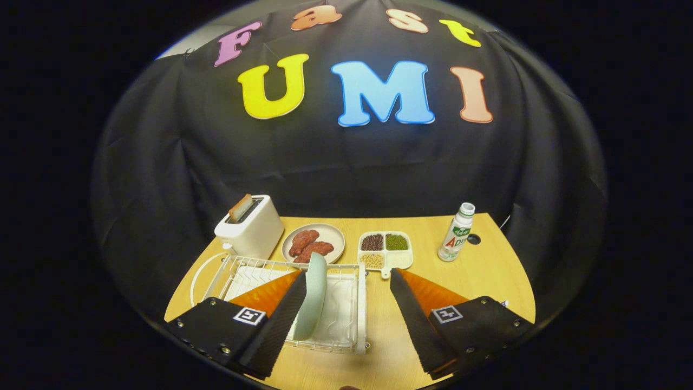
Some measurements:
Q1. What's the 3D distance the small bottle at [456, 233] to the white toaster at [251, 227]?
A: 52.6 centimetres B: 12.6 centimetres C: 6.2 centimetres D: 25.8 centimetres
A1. A

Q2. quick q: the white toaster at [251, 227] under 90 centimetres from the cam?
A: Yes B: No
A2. A

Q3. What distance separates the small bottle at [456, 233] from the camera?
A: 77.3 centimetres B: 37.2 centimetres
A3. B

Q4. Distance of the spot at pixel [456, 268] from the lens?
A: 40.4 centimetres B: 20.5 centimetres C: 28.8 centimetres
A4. A

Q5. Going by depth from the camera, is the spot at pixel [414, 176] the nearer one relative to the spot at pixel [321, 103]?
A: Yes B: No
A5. B

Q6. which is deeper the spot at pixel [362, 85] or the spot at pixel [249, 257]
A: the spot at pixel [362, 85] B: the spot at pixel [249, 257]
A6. A

